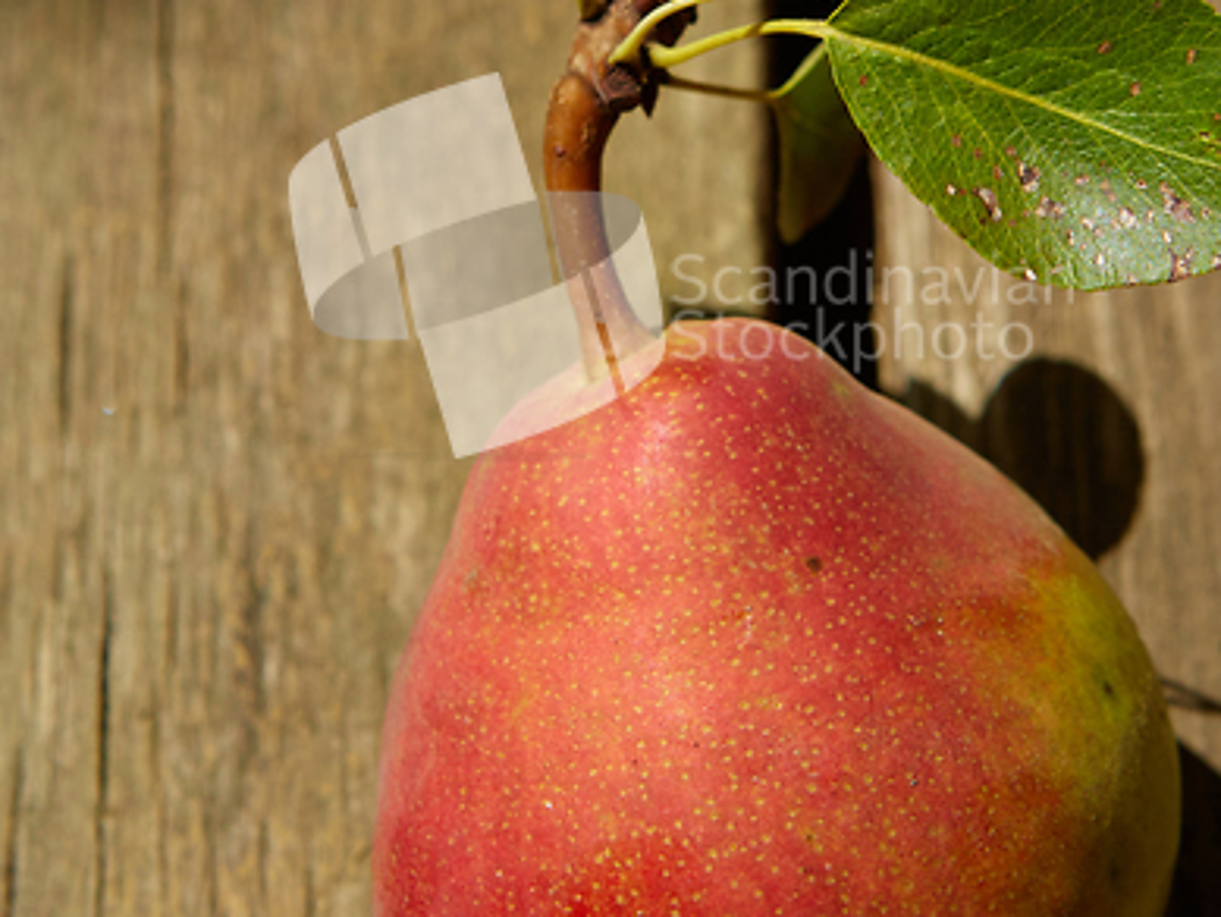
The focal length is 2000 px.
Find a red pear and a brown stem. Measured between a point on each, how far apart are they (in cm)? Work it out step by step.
Red pear: at (764, 736), depth: about 17.1 cm
Brown stem: at (591, 130), depth: about 18.9 cm
Gap across the image: about 5.5 cm
Depth gap = 18.9 - 17.1 = 1.8 cm
Distance = sqrt(gap across the image^2 + depth gap^2) = sqrt(5.5^2 + 1.8^2) = 5.8 cm
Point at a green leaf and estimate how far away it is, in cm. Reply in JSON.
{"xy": [1071, 111], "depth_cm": 16.9}
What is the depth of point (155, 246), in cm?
24.1
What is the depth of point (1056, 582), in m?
0.186
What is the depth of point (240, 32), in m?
0.249
